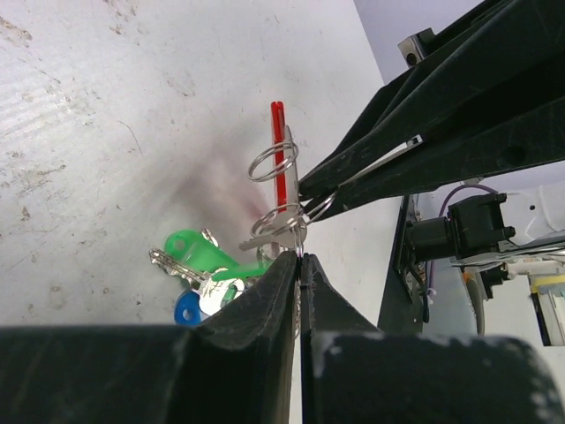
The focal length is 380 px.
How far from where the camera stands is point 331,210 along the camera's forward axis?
6.01 inches

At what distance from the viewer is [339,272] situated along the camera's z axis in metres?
0.36

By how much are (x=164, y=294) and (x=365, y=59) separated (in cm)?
54.0

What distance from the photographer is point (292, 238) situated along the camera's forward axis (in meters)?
0.16

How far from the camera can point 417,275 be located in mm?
537

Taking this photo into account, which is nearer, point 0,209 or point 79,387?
point 79,387

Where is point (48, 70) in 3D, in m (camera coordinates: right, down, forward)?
(-0.098, -0.060, 0.168)

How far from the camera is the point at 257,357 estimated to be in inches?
2.31

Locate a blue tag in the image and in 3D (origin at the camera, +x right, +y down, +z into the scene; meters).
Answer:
(187,308), at (-0.047, 0.049, 0.196)

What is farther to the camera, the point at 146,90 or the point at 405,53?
the point at 146,90

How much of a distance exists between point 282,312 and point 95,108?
14.4 cm

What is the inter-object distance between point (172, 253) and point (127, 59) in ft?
0.34

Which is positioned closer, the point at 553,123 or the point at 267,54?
the point at 553,123

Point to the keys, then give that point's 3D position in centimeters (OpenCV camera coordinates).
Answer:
(175, 262), at (-5.3, 2.6, 19.7)

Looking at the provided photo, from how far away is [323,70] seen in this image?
43.6 centimetres

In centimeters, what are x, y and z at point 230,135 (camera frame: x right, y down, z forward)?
(-3.4, -5.2, 26.4)

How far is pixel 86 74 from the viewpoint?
0.18m

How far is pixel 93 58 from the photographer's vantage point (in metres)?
0.19

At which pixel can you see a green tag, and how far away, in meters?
(196, 252), 0.205 meters

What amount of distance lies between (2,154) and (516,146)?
0.604 ft
